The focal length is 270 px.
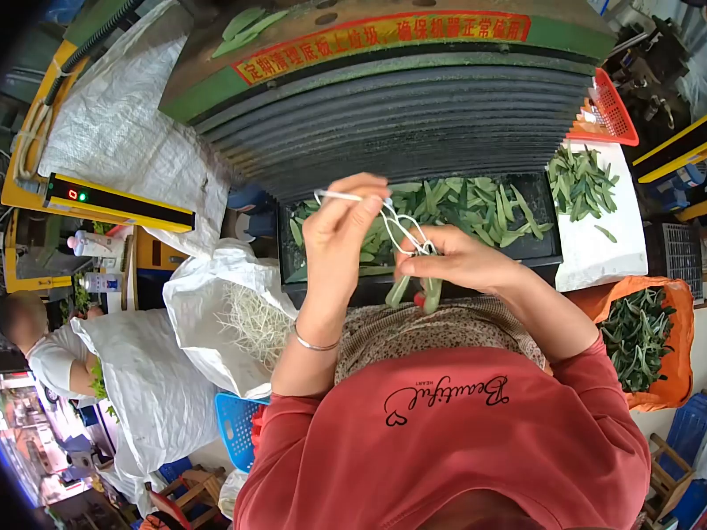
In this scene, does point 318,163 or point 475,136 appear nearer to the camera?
point 475,136

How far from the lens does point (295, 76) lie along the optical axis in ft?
0.72

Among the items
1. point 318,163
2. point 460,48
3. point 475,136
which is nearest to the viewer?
point 460,48

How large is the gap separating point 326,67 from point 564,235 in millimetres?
477

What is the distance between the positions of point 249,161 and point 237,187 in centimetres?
28.6

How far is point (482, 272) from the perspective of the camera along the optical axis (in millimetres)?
244

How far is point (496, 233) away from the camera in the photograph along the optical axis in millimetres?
398

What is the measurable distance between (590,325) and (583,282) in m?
0.20

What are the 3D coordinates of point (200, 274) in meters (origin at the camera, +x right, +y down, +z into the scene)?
(-0.318, 0.019, 0.499)

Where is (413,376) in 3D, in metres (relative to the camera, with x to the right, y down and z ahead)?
(0.059, 0.114, 0.255)

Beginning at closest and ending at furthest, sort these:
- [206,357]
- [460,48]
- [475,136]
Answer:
[460,48]
[475,136]
[206,357]

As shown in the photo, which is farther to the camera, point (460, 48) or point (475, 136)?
point (475, 136)

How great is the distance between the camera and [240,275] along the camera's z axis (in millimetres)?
489

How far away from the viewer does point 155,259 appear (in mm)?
931

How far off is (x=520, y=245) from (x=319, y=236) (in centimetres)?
34.5

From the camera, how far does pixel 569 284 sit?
0.39m

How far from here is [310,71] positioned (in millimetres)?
215

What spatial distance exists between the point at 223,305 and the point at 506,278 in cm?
72.8

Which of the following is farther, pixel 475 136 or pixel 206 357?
pixel 206 357

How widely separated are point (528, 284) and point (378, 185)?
0.18 m

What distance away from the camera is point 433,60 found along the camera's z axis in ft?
0.64

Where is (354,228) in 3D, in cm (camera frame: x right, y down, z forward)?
(0.1, -3.1, 23.2)

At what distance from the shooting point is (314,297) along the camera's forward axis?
0.858 feet
